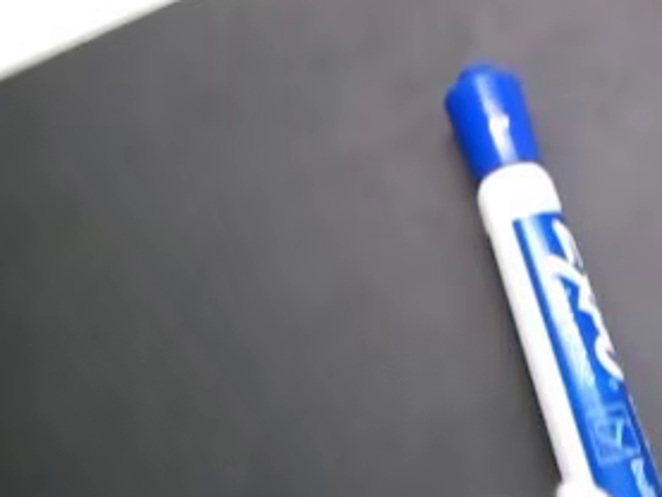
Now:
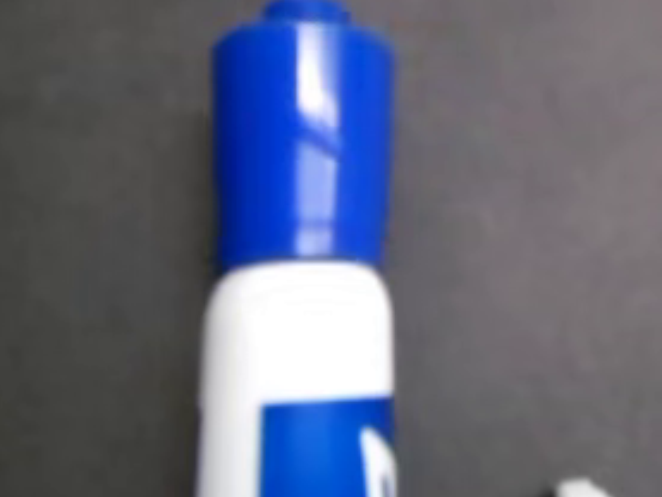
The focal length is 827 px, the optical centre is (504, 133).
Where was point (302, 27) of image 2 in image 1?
[476, 78]
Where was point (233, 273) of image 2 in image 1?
[482, 179]
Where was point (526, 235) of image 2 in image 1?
[604, 138]
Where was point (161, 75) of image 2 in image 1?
[420, 125]
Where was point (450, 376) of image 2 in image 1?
[588, 208]
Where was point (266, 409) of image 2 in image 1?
[513, 222]
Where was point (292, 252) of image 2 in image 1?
[501, 163]
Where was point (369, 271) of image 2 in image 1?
[535, 166]
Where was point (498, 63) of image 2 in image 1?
[567, 66]
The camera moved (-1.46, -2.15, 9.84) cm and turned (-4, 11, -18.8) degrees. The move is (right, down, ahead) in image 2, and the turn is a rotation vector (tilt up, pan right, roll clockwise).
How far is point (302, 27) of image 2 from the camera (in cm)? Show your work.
Match in image 1: (476, 78)
Lens distortion: small
With the camera's turn undone = (476, 78) rotated by (4, -11, 18.8) degrees = (346, -14)
Parallax in x = 346 - 302 = 44 px
Pixels from centre = 346 - 504 = -158 px
Depth = (focal length × move right - pixels from centre × move ahead) / parallax = (827 × (-1.46) - (-158) × 9.84) / 44 = (-1207.42 - (-1554.72)) / 44 = 347.3 / 44 = 7.9 cm
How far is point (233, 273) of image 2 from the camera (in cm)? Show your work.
Match in image 1: (482, 179)
Lens distortion: small
With the camera's turn undone = (482, 179) rotated by (4, -11, 18.8) degrees = (319, 86)
Parallax in y = 86 - 273 = -187 px
Pixels from centre = 86 - 133 = -47 px
Depth = (focal length × move down - pixels from centre × move ahead) / parallax = (827 × (-2.15) - (-47) × 9.84) / (-187) = (-1778.05 - (-462.48)) / (-187) = -1315.57 / (-187) = 7.0 cm
